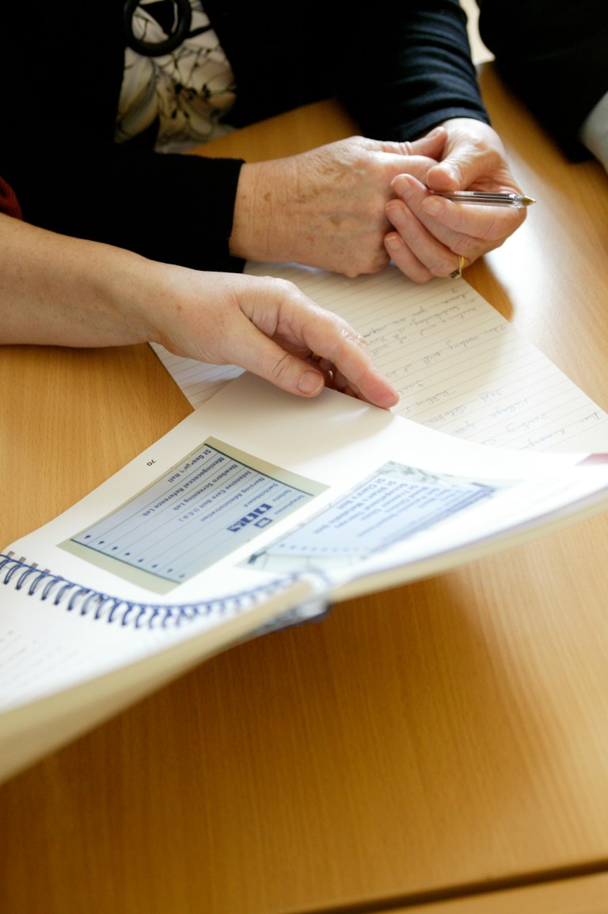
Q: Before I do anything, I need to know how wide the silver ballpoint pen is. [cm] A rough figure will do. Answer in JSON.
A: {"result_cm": 1}
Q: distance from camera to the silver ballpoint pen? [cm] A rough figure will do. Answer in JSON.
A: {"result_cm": 74}
